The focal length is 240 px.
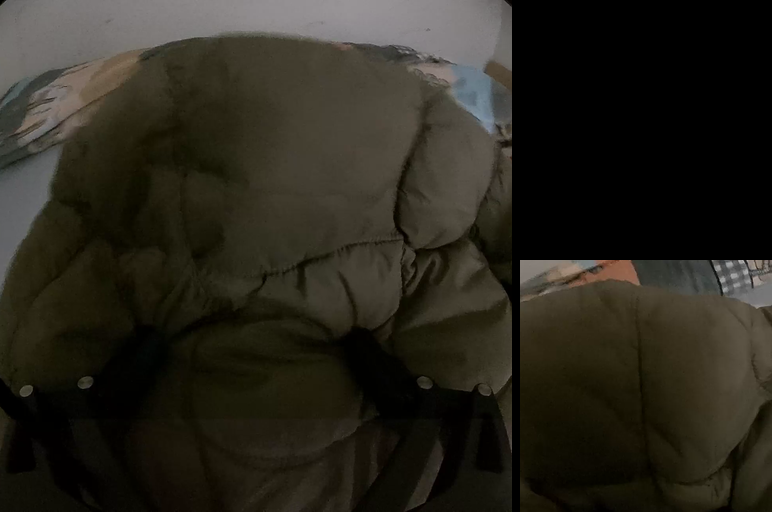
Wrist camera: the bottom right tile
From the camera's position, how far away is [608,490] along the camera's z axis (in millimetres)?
100

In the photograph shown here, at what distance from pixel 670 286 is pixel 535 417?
323 millimetres

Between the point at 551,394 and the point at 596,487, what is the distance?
0.046 m

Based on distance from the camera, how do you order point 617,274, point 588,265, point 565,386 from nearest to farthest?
point 565,386, point 617,274, point 588,265

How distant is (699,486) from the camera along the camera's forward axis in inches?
3.80

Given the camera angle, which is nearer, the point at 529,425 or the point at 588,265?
the point at 529,425

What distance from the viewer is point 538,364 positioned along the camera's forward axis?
0.314 ft

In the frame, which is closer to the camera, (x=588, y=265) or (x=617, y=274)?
(x=617, y=274)

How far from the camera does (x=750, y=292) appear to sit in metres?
0.360

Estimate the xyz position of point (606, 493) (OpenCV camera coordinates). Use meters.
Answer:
(-0.019, 0.047, 0.100)

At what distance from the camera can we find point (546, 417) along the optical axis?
0.097 meters

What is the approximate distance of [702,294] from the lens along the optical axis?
0.362 metres

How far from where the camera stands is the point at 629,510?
0.098 meters

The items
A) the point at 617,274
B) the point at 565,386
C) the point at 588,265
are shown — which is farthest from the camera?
the point at 588,265

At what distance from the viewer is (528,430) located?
0.099 m

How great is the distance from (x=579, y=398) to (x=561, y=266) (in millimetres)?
538

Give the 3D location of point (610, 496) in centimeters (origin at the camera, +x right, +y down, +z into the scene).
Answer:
(-1.7, 4.8, 10.0)

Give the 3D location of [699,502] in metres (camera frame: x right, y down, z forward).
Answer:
(0.023, 0.050, 0.095)

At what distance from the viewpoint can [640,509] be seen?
98 mm

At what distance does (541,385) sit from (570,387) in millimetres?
14

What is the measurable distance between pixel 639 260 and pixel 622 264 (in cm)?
3.2

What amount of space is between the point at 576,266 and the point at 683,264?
8.84 inches
